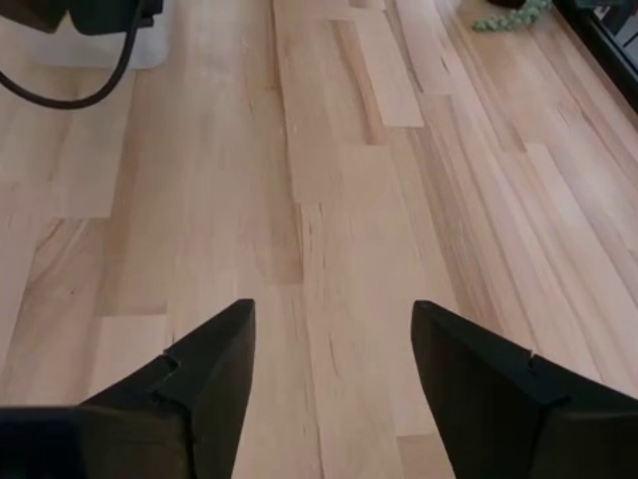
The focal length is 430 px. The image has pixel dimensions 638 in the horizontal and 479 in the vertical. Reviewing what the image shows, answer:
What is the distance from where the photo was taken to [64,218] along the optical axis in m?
0.303

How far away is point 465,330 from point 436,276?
0.817 ft

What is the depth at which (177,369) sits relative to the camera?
0.067 meters

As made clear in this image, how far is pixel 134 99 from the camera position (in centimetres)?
38.1

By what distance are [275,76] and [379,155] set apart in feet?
0.447

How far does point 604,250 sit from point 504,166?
0.109 meters

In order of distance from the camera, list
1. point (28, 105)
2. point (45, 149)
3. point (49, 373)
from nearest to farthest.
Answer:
point (49, 373) < point (45, 149) < point (28, 105)

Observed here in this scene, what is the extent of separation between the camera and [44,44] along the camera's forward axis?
389 millimetres

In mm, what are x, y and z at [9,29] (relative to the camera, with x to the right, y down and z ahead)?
(-306, -208, 407)

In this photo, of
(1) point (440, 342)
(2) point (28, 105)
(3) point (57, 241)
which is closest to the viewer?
(1) point (440, 342)

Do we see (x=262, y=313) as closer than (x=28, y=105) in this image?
Yes

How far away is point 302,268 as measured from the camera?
1.027 ft

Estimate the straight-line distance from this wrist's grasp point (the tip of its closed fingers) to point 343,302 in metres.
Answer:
0.196

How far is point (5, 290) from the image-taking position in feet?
0.879

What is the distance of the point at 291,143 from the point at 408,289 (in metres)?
0.164

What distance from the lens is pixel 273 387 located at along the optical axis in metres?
0.264

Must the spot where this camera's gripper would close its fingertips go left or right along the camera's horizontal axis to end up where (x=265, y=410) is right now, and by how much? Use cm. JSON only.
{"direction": "left", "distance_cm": 3.8}

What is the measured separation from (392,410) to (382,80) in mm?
328

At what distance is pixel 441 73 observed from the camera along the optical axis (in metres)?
0.471

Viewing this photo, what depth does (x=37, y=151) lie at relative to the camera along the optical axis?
0.333 metres

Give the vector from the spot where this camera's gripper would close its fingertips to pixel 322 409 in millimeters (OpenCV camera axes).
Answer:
(-4, 85, 153)

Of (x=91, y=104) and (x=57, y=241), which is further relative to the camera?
(x=91, y=104)

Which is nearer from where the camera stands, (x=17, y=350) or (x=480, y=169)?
(x=17, y=350)

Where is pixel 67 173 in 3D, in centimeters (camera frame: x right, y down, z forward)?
(-19.8, -5.2, 32.5)

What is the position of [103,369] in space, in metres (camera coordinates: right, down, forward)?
(-0.131, 0.079, 0.252)

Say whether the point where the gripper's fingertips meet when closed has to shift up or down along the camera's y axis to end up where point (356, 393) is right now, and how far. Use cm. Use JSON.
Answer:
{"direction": "down", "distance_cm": 7.8}

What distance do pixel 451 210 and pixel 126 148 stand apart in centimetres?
27.7
